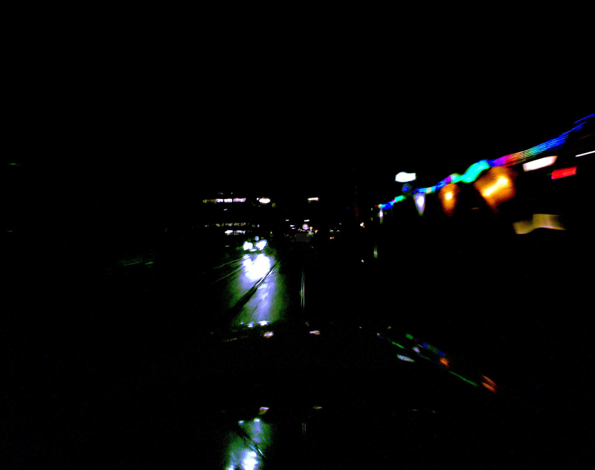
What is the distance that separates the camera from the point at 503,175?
38.3 feet

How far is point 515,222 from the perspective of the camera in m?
11.2

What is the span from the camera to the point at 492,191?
485 inches

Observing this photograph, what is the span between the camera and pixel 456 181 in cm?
1520

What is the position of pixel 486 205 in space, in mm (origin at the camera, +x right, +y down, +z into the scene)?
(10888, -1643, 13130)

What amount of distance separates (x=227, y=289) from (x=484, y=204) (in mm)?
15078

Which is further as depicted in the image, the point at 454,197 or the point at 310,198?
the point at 310,198

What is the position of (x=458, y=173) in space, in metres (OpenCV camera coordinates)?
(10.43, -3.93, 14.76)

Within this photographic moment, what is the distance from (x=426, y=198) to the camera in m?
18.9

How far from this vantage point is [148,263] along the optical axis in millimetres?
12128

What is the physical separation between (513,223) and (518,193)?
150 centimetres

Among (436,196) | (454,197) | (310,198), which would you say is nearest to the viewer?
(454,197)

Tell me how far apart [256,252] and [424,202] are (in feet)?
51.5

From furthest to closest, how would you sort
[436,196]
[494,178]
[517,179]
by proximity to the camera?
[436,196] → [494,178] → [517,179]

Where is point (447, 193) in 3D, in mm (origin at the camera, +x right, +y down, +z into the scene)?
(10553, -2833, 16067)

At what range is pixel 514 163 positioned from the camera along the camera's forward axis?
435 inches

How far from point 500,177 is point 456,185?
3.37m

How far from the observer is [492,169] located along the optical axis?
1222 cm

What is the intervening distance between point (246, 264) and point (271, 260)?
1.66 meters

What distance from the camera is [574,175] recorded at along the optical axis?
6.63 m

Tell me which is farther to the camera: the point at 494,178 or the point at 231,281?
the point at 494,178

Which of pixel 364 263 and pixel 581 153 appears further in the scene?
pixel 364 263

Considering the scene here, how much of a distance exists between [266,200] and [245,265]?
2868 cm
